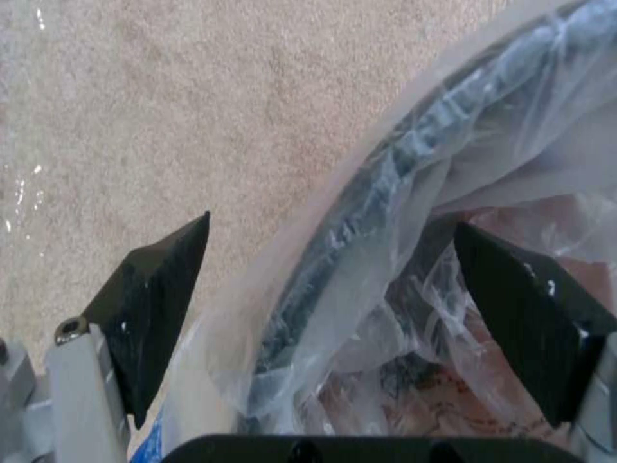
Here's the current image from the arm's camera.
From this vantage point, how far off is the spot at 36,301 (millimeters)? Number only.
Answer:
328
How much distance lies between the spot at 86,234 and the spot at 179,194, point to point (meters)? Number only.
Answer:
0.102
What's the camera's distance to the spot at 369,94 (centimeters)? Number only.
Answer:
33.1
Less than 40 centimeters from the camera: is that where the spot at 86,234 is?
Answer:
yes
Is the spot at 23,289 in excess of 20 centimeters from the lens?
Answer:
yes
